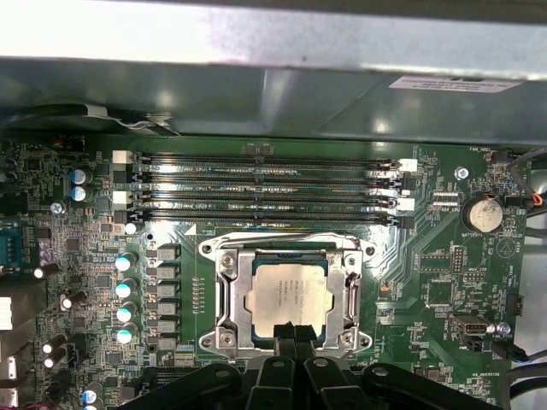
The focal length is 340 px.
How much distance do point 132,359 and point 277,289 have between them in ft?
0.318

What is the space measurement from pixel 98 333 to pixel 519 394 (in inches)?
10.59

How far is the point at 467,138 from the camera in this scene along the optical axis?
0.615 feet

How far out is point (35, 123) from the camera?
0.510ft

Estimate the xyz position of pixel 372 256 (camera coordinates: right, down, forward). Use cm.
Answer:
(5.9, 2.8, 20.1)

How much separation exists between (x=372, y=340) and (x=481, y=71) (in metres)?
0.194

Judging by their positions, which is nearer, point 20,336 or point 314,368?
point 314,368

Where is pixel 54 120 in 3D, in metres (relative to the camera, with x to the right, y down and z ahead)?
(-0.101, -0.041, 0.154)

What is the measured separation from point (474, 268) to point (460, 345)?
5.0cm

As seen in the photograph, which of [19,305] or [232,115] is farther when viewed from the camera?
[19,305]

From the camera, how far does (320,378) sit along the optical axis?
0.339 ft

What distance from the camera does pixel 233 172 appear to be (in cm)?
19.1

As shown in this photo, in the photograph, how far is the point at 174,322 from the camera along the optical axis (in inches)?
7.53

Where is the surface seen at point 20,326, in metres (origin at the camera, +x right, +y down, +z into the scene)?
(-0.136, 0.063, 0.180)

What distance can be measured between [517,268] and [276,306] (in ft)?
0.498

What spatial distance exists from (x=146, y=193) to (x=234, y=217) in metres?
0.050

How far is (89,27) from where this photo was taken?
0.131 feet

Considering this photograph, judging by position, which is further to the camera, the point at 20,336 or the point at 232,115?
the point at 20,336

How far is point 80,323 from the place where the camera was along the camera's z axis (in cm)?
19.4

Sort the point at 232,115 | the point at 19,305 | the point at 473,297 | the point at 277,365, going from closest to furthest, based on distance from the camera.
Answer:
the point at 277,365 → the point at 232,115 → the point at 19,305 → the point at 473,297

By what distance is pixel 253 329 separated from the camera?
0.644 ft

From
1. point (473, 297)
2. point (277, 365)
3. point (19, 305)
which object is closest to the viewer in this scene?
point (277, 365)

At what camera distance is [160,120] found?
168 millimetres
